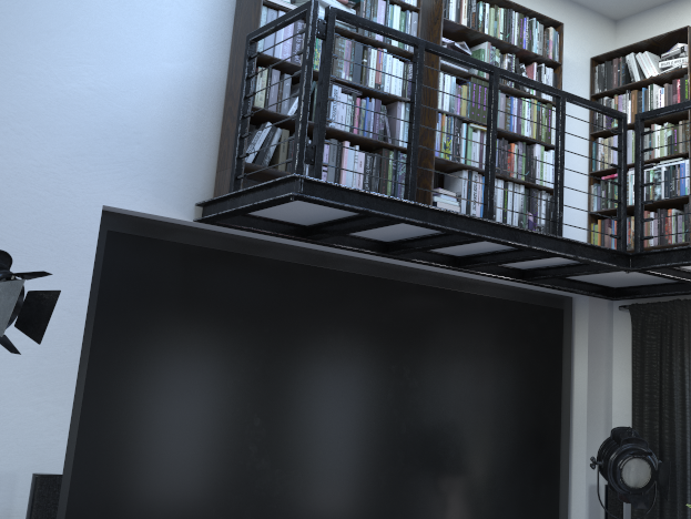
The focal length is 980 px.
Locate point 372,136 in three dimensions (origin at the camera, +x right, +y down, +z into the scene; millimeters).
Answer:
(145, -674, 5386)

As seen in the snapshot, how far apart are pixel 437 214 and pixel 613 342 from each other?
2542mm

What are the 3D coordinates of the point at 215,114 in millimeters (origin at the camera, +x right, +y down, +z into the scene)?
(-673, -754, 5140)

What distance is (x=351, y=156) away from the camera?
17.3 feet

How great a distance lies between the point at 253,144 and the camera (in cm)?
496

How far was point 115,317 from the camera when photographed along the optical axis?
488 cm

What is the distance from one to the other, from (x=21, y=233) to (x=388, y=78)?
2.11 m

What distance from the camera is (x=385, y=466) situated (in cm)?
569

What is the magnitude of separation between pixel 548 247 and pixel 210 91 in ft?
6.40

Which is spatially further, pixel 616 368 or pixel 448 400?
pixel 616 368

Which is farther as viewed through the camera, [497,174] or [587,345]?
[587,345]

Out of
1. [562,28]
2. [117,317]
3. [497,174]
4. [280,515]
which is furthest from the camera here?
[562,28]

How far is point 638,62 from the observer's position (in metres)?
6.52

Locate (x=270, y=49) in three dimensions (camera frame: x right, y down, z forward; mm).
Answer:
(-390, -1082, 5042)

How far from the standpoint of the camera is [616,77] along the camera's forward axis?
6654 mm

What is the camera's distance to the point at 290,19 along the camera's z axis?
180 inches

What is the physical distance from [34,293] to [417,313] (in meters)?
2.60

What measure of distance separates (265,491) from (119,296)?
127 centimetres

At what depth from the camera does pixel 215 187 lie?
200 inches

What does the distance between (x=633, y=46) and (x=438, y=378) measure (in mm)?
2671

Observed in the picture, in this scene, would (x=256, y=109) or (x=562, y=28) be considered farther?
(x=562, y=28)

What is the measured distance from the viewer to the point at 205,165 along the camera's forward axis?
508cm

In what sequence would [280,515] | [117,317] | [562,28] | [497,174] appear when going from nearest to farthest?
[117,317] → [280,515] → [497,174] → [562,28]
